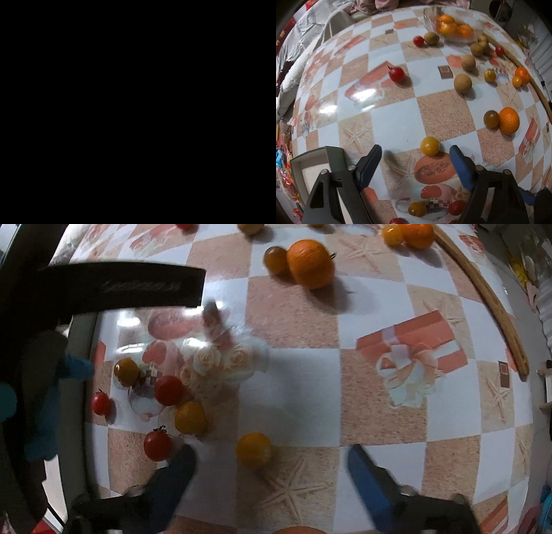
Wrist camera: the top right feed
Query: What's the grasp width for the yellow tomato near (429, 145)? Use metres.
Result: 0.021 m
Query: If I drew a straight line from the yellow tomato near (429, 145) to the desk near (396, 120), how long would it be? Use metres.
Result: 0.053 m
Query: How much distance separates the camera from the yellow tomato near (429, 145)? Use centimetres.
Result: 10.7 cm
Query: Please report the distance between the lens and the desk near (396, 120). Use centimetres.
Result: 13.4 cm
